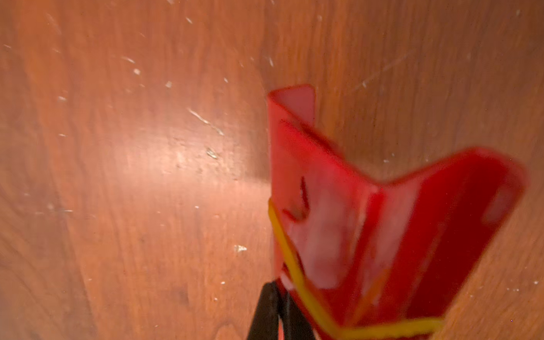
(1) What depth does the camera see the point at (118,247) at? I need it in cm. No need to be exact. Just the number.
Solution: 17
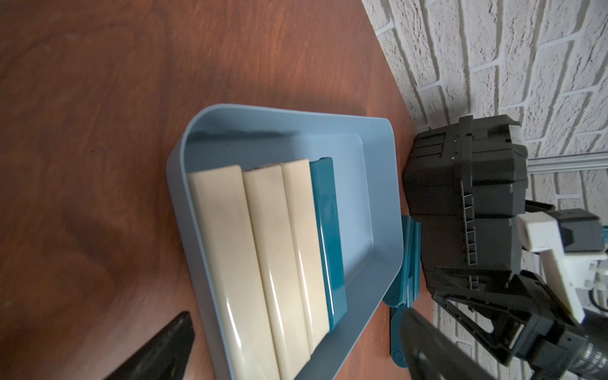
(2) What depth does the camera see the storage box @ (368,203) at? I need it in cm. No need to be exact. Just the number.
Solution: 31
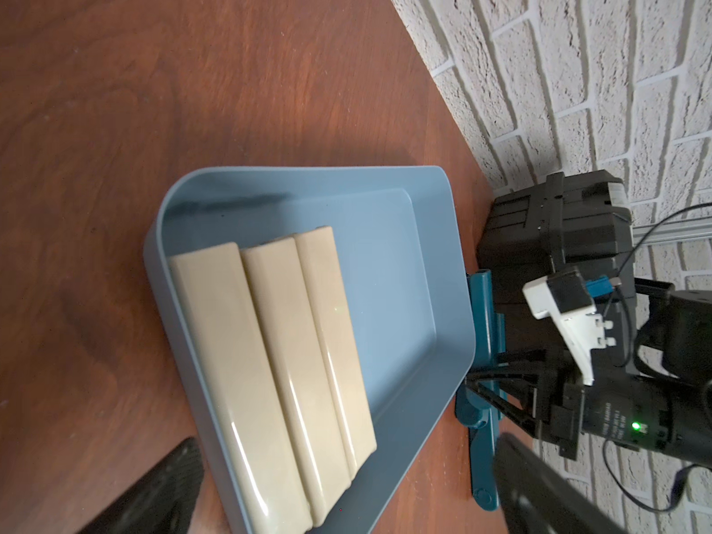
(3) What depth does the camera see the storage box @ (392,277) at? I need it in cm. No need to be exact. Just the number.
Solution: 28
